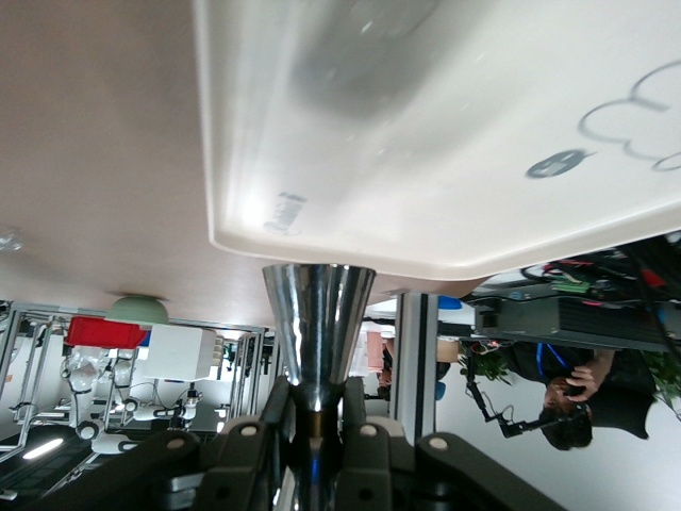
- What's the camera depth reading for the cone at column 318, row 333?
- 0.136 m
- Compute the depth of the spot at pixel column 187, row 346 in camera coordinates.
- 2.208 m
- What's the camera's distance to the spot at pixel column 96, row 20?
- 0.114 m
- How far does the camera sit from the spot at pixel column 218, row 203?
- 0.249 m
- What depth would a depth sensor at the camera report for the spot at pixel column 605, row 191?
- 0.189 m
